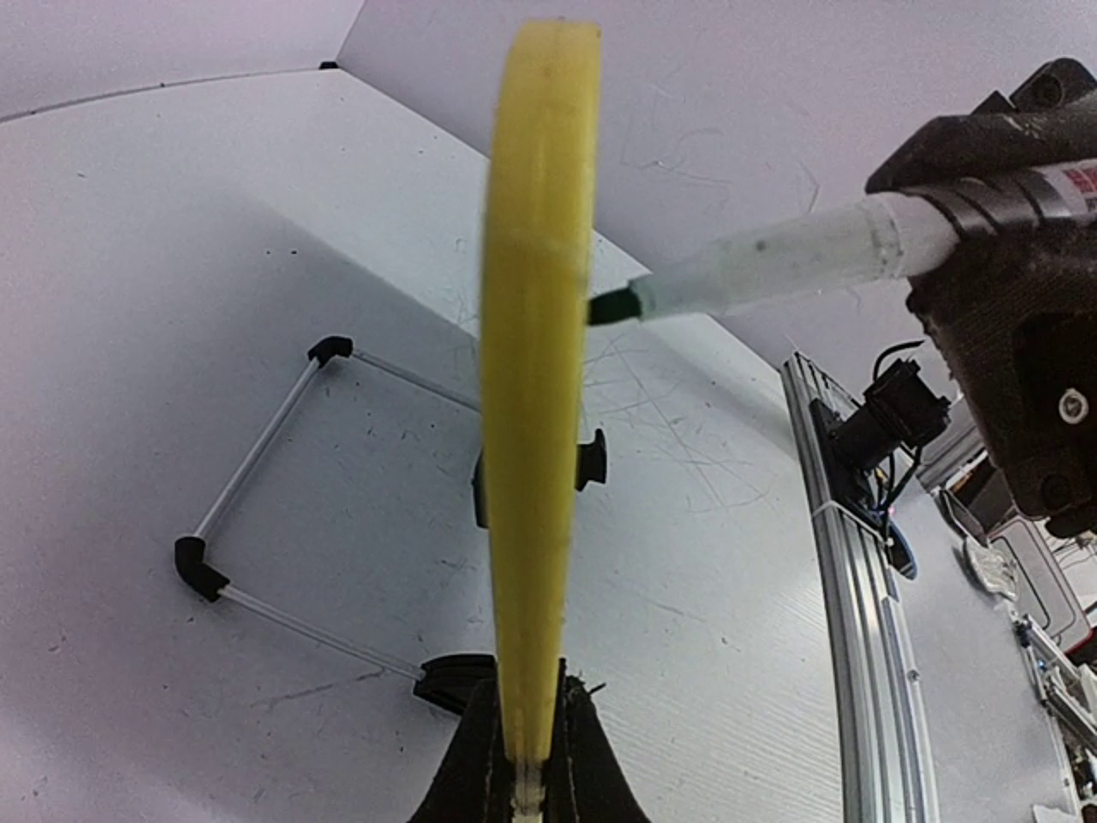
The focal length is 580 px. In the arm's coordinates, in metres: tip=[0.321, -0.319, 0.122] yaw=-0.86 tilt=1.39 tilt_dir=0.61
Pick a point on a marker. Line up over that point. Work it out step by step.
Marker: pixel (772, 264)
Where the gripper would land: (356, 806)
Offset right in the picture ≈ -0.016 m (as if seen from straight overhead; perspective puts the point's pixel right of the landing spot)
Offset up in the picture ≈ 0.011 m
Picture right, in the arm's axes = (cos(yaw), sin(yaw)) = (cos(-0.86), sin(-0.86)) = (0.652, -0.758)
Picture up, in the arm's axes = (-sin(yaw), cos(yaw)) = (0.758, 0.652)
Move = offset right × picture right + offset up × picture up = -0.016 × (0.652, -0.758) + 0.011 × (0.758, 0.652) = (-0.002, 0.019) m
Target = tip + move = (0.321, -0.319) + (-0.002, 0.019) = (0.319, -0.300) m
Length of the move = √((-0.002)² + 0.019²) = 0.019 m
Already lined up (within 0.02 m)? 0.019 < 0.02, so yes
